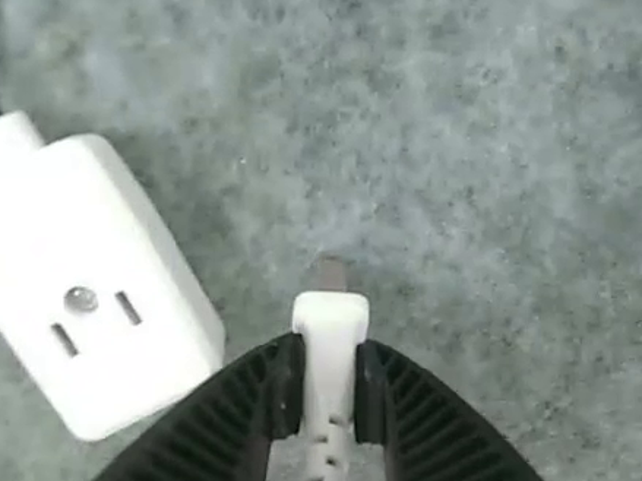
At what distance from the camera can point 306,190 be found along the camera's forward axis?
5.49 inches

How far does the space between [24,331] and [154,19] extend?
0.204ft

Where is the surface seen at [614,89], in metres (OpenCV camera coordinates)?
(0.064, -0.033, 0.140)

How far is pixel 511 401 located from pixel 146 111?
10.8cm

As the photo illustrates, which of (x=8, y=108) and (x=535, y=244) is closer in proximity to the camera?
(x=8, y=108)

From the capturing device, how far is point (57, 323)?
0.419 ft

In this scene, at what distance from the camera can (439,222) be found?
14.5 cm

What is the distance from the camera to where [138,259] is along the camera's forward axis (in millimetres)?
124

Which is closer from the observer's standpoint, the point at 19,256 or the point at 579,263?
the point at 19,256

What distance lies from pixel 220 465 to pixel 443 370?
0.076 metres

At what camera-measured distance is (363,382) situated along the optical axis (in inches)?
4.62

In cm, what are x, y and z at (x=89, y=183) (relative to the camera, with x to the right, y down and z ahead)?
(-4.0, -1.0, 12.0)

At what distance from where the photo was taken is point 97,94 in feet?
0.425

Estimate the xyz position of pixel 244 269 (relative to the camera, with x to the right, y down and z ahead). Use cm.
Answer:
(-1.6, 0.6, 14.4)

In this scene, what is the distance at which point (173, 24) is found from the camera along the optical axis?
127 mm

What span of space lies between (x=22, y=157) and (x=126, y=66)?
2.5 cm

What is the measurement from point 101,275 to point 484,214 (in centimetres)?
8.0

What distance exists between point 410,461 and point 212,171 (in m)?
0.071

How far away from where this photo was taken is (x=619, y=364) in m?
0.162

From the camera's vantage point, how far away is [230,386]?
0.111m
